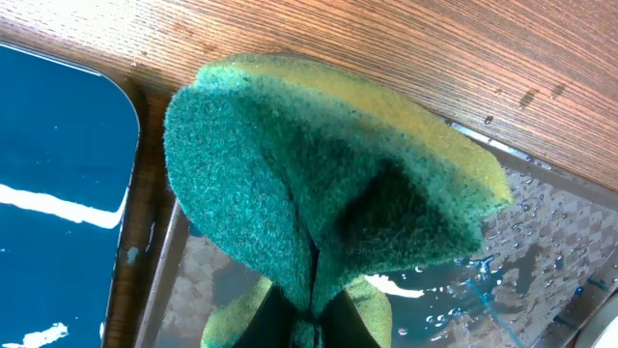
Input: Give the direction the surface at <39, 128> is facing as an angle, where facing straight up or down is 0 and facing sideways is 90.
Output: 2 degrees
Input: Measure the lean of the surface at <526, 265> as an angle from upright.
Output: 89 degrees
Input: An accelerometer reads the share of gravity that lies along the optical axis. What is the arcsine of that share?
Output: 66 degrees
